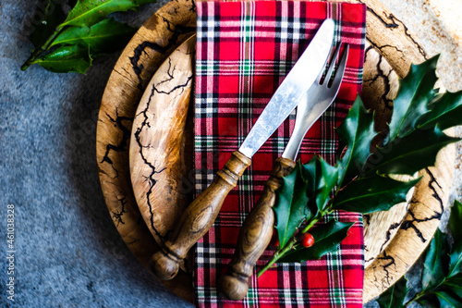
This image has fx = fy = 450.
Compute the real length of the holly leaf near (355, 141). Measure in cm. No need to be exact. 6
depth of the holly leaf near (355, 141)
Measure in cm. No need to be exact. 31
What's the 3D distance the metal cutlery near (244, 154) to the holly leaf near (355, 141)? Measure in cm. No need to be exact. 8
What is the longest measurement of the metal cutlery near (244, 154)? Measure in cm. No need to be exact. 22
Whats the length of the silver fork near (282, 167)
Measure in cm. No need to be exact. 19
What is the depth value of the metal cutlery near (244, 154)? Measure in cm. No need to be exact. 32
